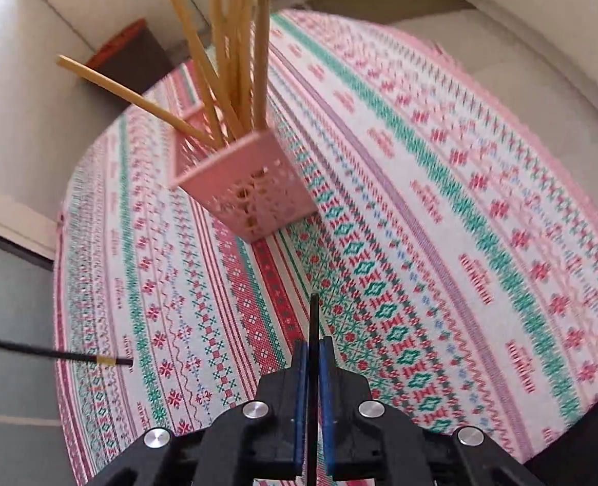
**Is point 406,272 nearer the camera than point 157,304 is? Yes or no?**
yes

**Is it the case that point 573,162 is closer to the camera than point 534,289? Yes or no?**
no

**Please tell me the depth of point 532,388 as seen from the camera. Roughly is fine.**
16 cm, roughly.

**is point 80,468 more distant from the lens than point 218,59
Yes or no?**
yes

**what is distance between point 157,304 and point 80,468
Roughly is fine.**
26 cm

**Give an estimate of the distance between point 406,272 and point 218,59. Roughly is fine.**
Around 20 cm, point to point.

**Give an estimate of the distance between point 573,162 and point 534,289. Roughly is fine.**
Roughly 50 cm in a straight line.

